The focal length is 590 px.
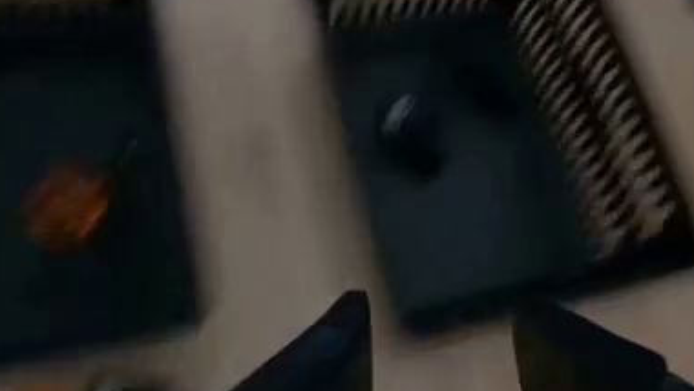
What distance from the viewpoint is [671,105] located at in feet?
0.87

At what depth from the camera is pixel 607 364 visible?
0.07m

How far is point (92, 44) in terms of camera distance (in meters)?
0.25

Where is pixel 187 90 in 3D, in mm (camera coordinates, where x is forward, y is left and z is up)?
(245, 63, 42)

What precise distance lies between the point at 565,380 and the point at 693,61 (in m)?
0.26

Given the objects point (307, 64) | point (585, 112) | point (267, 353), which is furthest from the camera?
point (307, 64)

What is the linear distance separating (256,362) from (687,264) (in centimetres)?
15.1

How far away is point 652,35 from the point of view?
277 millimetres

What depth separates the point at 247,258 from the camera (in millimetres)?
223

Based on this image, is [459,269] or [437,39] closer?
[459,269]

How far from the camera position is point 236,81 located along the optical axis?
0.25 m

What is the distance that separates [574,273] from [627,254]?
2.4 cm

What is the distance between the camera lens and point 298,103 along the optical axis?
24.7 cm

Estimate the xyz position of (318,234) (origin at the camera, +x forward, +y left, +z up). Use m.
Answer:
(0.228, 0.010, -0.015)

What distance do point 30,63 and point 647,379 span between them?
247 millimetres

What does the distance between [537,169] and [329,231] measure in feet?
0.30

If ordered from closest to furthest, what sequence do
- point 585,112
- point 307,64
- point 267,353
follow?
point 267,353, point 585,112, point 307,64

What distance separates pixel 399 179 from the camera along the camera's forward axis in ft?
0.78

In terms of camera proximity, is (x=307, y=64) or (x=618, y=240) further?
(x=307, y=64)

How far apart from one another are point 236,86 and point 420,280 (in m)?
0.11

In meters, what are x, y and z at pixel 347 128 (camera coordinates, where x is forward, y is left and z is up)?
(0.242, -0.001, 0.027)

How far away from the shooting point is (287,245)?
0.23 m

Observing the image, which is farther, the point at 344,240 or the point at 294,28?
the point at 294,28
